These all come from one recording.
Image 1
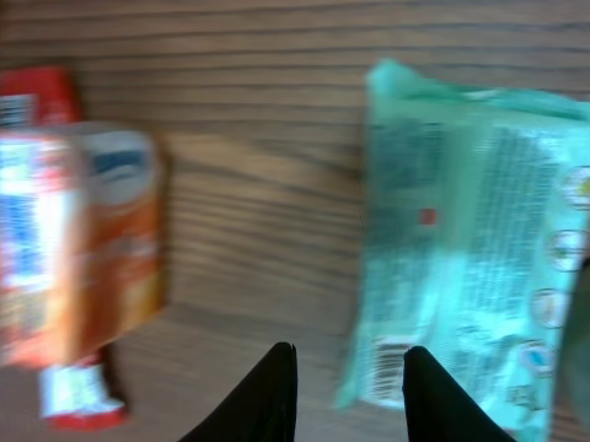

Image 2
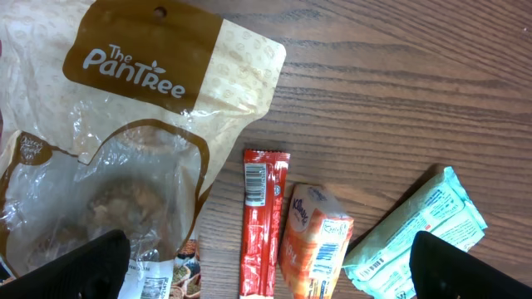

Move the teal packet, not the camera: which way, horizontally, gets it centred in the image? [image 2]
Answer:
left
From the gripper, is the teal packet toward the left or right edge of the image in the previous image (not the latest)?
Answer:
right
